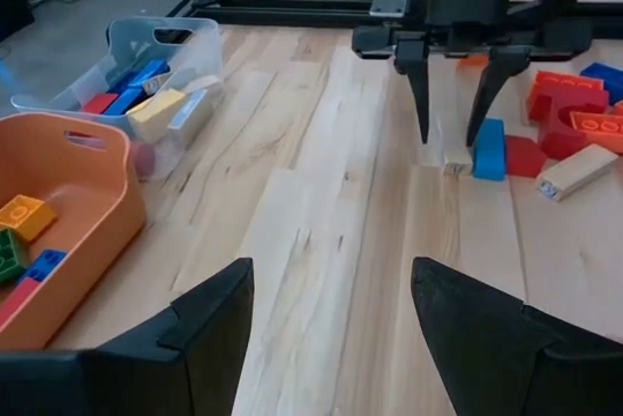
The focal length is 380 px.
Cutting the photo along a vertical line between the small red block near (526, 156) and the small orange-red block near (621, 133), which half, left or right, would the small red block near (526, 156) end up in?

Left.

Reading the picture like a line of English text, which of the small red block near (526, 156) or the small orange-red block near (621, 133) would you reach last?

The small orange-red block.

